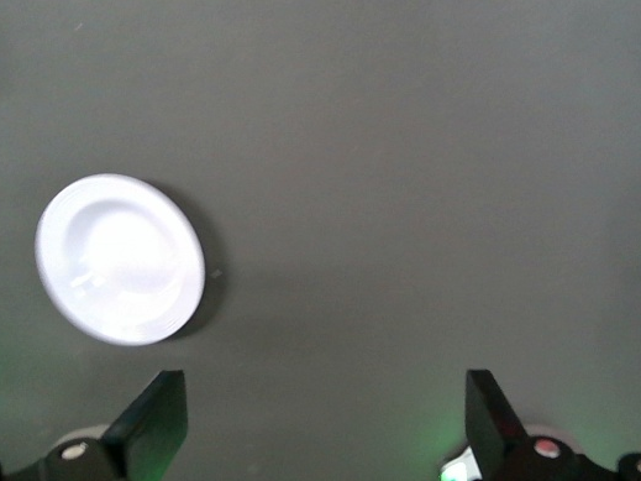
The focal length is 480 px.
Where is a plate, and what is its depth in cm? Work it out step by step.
Position in the image: (117, 250)
Endpoints: (56, 196), (184, 324)
Size in pixels = sqrt((184 - 56)^2 + (324 - 196)^2) = 181 px
True size ≈ 22.2 cm
Depth = focal length * true size / size in pixels = 480 * 22.2 / 181 = 58.9 cm
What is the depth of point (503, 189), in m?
0.54
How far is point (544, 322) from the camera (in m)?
0.57
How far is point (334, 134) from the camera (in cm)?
54.6
